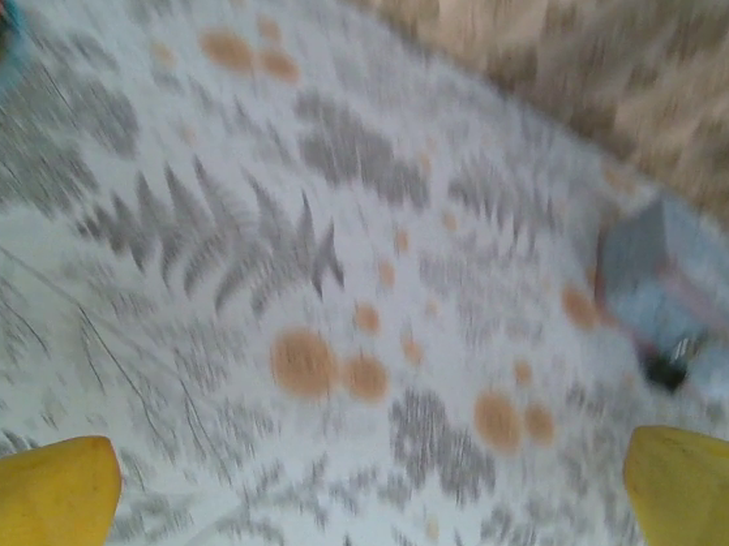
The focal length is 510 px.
depth difference (the worktop at [264, 220] farther than the spot at [717, 486])	24.7 cm
camera-nearest of the padlock at [664, 374] and the spot at [155, 442]	the spot at [155, 442]
closer: the spot at [564, 214] or the spot at [534, 420]	the spot at [534, 420]
the spot at [531, 184] minus the spot at [224, 215] depth	22.2 cm
the spot at [625, 317] z-depth	47.6 cm
distance the padlock at [664, 374] to the worktop at [264, 220]	38.7 cm
straight-line distance the spot at [531, 184] to the spot at [534, 420]	25.9 cm
